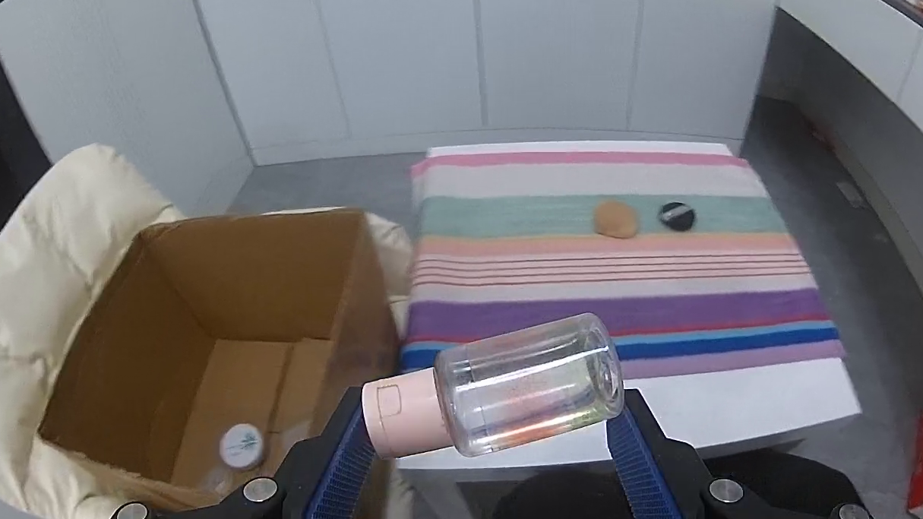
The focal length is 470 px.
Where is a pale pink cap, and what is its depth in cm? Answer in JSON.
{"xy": [402, 409], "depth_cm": 10.2}
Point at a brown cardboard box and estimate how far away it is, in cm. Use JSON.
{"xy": [220, 320], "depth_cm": 55.0}
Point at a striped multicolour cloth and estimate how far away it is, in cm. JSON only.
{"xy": [512, 251], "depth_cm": 61.5}
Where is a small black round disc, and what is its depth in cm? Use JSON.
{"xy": [676, 214], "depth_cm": 62.6}
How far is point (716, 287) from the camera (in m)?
0.560
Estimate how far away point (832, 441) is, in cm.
82.3
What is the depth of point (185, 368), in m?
0.517
